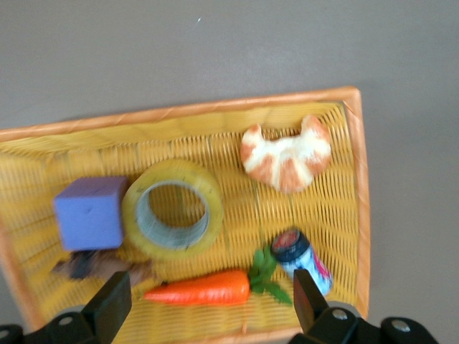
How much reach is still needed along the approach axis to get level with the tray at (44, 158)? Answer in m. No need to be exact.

about 0.16 m

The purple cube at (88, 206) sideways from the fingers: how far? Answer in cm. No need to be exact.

13 cm left

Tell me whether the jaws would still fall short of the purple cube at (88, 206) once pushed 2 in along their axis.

yes

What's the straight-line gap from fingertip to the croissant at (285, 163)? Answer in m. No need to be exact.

about 0.17 m

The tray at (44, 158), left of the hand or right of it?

left

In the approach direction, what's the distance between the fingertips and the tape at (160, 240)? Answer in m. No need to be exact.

about 0.16 m

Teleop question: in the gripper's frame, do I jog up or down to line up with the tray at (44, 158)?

up

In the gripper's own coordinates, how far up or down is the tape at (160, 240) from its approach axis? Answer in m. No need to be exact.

0.04 m down

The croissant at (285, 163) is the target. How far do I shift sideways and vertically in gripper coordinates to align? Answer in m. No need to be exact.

0.07 m right, then 0.05 m up

